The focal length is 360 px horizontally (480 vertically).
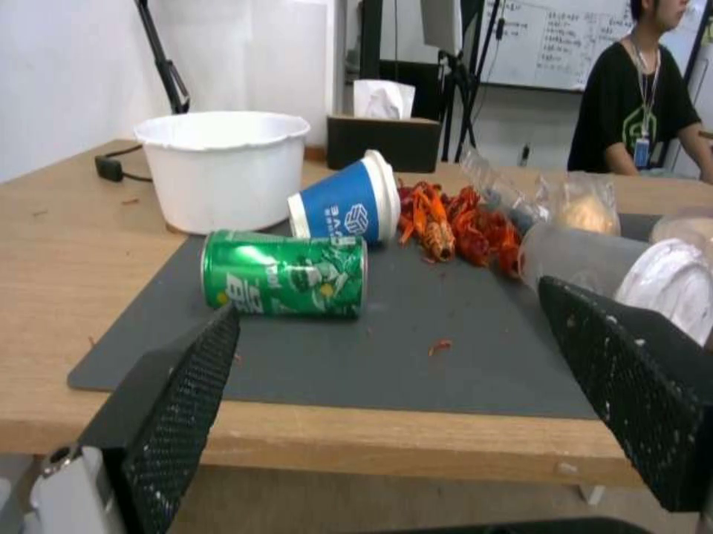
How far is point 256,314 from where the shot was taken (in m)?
0.332

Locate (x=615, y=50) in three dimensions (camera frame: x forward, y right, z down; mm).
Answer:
(1732, 1252, -801)

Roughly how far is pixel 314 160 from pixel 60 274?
19.31 inches

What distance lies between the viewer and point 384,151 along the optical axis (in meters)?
0.720

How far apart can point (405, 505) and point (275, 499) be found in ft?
1.324

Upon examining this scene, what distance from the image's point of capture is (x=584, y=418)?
256mm

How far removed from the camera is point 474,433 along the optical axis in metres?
0.242

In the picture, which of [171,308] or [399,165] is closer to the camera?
[171,308]

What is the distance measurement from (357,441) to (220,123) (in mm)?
486

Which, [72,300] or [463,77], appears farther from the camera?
[463,77]

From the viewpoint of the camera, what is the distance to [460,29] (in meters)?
1.198

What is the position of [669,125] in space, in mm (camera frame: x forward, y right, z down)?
(1776, 1552, -540)

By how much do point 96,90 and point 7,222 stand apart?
1.394 ft

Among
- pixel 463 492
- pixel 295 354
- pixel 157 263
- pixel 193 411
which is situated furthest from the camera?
pixel 463 492

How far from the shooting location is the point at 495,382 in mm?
281

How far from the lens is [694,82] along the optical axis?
248.2 centimetres

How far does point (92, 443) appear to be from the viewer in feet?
0.213

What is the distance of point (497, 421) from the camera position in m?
0.251

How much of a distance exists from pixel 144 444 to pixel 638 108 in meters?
2.250

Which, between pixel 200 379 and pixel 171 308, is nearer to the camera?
pixel 200 379

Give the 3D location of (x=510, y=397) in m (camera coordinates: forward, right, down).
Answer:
(0.269, 0.115, 0.072)

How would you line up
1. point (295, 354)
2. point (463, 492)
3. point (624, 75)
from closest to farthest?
point (295, 354) → point (463, 492) → point (624, 75)

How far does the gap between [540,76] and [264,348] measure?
2.666 m
